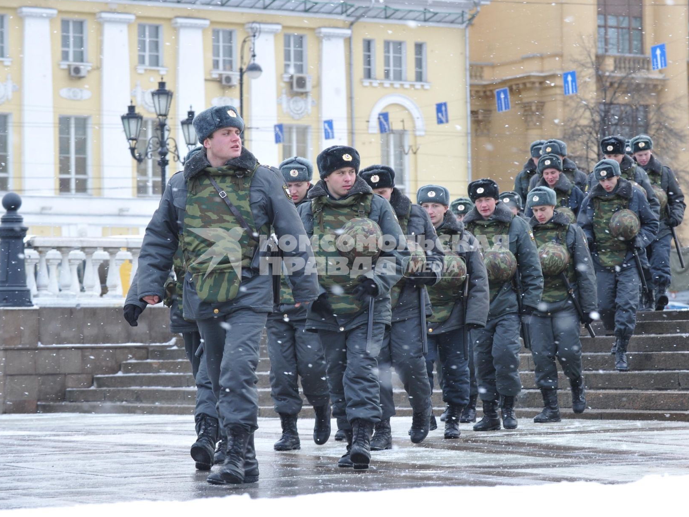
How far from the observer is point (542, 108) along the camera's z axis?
52.1 metres

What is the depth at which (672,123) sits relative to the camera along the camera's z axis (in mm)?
52219

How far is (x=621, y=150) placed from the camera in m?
14.7

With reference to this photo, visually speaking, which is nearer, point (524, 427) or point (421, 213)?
point (421, 213)

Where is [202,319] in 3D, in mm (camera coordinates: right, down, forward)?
(-758, 325, 7439)

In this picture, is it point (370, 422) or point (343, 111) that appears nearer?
point (370, 422)

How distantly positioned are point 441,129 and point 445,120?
2.97 ft

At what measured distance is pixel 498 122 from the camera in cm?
5357

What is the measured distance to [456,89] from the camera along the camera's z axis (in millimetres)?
47856

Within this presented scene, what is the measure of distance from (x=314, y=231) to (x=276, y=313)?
1.59 meters

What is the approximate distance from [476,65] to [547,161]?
3957 cm

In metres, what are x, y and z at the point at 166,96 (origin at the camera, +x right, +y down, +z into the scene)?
(-3.07, -2.78, 23.89)

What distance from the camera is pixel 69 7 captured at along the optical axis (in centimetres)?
4044

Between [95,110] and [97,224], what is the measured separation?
3.45m

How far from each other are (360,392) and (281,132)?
35194mm

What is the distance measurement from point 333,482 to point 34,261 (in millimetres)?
11000

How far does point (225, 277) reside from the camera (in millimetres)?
7283

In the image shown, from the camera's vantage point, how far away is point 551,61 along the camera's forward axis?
170 ft

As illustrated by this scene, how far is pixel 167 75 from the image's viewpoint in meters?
42.2

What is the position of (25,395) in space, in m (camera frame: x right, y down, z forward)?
(-3.82, 1.64, 16.67)

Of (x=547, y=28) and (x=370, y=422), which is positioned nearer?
(x=370, y=422)

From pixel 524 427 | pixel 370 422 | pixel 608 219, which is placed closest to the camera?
pixel 370 422

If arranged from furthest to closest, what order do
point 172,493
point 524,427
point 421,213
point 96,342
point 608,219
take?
point 96,342 → point 608,219 → point 524,427 → point 421,213 → point 172,493
